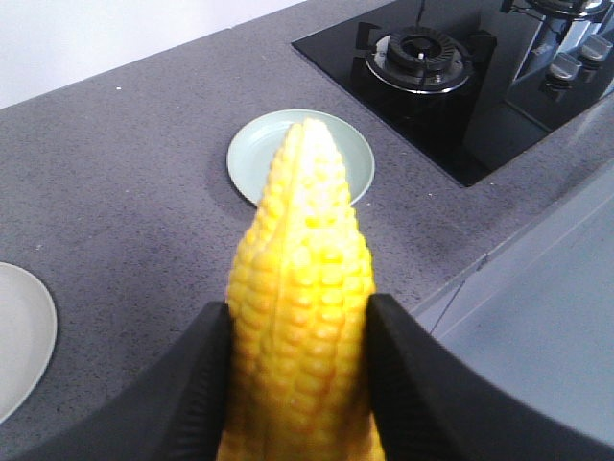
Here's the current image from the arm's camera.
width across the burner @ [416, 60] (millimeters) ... 175
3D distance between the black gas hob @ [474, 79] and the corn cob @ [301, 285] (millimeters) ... 792
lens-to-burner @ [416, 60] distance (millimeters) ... 771
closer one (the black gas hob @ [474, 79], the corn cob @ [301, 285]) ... corn cob
